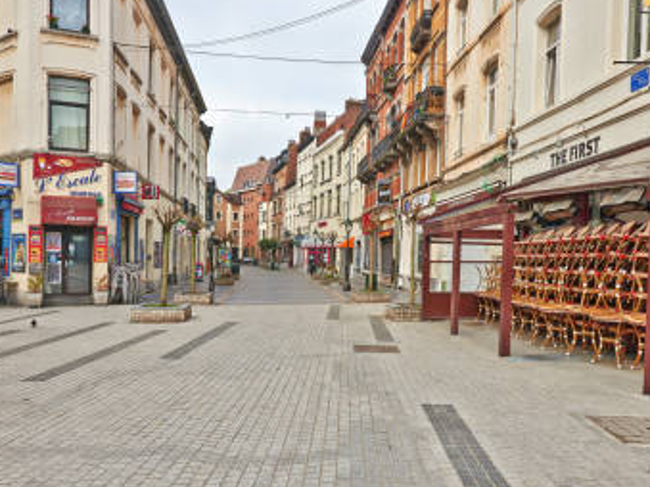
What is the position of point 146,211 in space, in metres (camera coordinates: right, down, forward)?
(-7.82, -1.41, 22.70)

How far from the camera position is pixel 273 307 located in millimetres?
16881

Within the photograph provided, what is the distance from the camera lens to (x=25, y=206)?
15.8m

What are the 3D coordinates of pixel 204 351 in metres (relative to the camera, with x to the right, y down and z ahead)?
(-2.07, 1.84, 8.96)

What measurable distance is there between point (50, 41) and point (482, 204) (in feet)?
46.5

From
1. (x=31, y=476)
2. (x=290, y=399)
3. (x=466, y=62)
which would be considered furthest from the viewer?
(x=466, y=62)

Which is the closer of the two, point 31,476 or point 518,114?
point 31,476

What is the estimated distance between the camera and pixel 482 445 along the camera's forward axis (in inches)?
180

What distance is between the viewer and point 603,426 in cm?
511

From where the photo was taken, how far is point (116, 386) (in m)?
6.48

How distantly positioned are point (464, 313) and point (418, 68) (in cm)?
1462

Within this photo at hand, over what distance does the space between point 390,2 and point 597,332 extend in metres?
25.3

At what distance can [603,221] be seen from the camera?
9.91 metres

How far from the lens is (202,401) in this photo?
5.83 meters

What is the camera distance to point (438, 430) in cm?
497

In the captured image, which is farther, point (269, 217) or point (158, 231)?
point (269, 217)

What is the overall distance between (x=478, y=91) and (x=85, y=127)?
41.9 ft

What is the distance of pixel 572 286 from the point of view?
364 inches

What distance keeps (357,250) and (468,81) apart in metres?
22.8

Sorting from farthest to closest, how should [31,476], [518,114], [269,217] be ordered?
[269,217] > [518,114] > [31,476]

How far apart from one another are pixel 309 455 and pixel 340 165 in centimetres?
4046

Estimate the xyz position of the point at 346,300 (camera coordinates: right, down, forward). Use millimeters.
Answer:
(790, 2154, 20309)
